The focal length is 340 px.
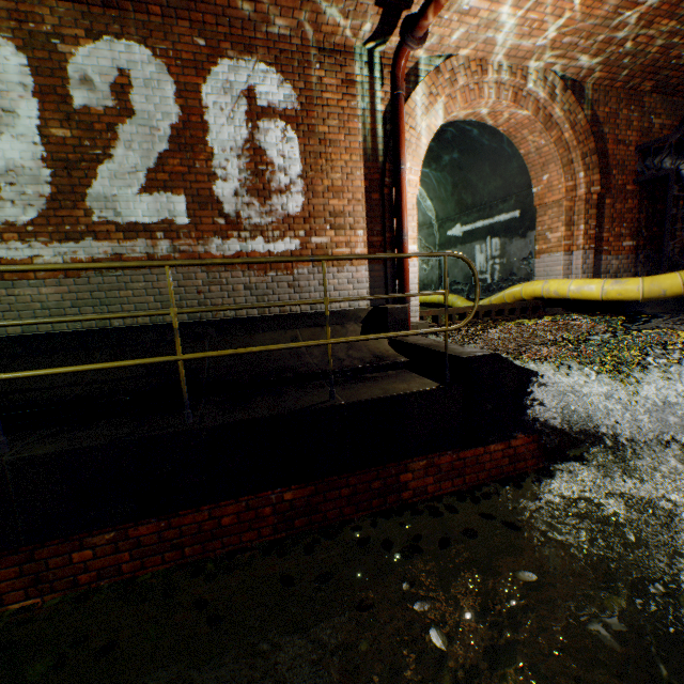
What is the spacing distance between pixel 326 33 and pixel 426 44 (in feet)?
4.99

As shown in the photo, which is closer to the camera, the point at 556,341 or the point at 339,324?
the point at 339,324

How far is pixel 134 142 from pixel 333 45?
3.08 meters

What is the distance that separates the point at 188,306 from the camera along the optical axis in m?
4.73

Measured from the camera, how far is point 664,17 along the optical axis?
16.7 ft

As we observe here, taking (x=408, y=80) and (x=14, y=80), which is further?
(x=408, y=80)

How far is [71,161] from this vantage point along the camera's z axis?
4133mm

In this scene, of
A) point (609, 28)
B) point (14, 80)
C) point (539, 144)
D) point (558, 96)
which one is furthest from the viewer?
point (539, 144)

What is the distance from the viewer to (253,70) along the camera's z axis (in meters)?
4.60

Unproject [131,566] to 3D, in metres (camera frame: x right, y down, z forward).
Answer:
(-1.72, 1.85, 2.81)

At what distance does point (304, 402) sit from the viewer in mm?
3188

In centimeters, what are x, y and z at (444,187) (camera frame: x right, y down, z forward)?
(307, -464, 1027)

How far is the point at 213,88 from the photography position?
14.7ft

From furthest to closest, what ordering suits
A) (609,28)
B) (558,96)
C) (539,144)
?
(539,144), (558,96), (609,28)

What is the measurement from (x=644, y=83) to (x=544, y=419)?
284 inches

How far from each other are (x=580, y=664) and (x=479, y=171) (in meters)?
9.77

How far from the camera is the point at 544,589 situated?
14.3 feet

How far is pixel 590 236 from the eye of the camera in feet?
21.8

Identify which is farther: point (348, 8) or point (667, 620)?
point (667, 620)

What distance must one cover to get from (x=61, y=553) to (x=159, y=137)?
181 inches

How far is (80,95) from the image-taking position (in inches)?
161

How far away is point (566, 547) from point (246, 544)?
4375mm

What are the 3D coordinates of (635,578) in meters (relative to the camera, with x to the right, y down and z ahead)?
(4.51, 3.64, 5.26)
